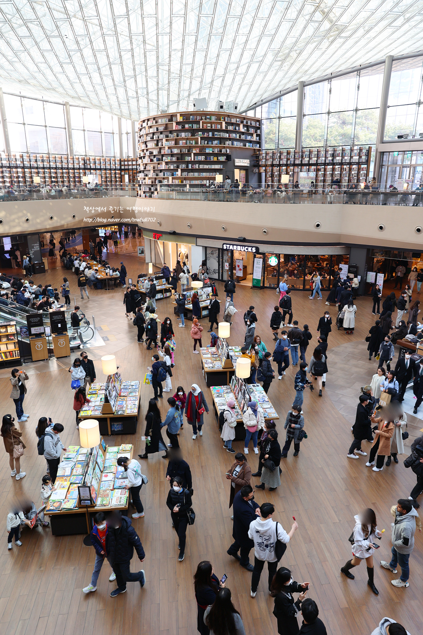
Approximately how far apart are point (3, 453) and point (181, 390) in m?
3.63

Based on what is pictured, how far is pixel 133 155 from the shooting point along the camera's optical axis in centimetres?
4362

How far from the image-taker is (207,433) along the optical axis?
819 cm

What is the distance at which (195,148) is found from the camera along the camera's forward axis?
78.5 ft

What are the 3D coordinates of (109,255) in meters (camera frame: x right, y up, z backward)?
(-7.43, 4.51, -29.59)

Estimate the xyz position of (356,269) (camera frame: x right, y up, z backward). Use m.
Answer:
(6.55, 2.15, -18.30)

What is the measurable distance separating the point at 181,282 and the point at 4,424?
44.3 ft

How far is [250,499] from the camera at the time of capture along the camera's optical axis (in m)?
4.78

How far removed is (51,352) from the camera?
12.7m

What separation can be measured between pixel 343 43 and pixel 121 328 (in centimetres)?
2100

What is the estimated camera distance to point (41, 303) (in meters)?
14.5

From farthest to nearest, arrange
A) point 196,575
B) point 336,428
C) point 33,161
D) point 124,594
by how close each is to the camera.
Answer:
point 33,161 → point 336,428 → point 124,594 → point 196,575

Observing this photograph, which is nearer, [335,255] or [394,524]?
[394,524]

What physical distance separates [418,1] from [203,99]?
12433 millimetres

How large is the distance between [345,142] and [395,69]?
461 cm

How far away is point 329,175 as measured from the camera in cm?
2636

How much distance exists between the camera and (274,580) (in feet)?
12.3

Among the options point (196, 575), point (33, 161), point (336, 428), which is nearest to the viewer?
point (196, 575)

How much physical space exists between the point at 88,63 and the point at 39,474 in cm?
2752

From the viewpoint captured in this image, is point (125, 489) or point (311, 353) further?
point (311, 353)

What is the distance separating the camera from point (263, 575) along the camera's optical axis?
200 inches

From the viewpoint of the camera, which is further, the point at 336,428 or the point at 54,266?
the point at 54,266

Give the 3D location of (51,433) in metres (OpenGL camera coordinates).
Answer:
(-2.49, -1.80, -6.30)
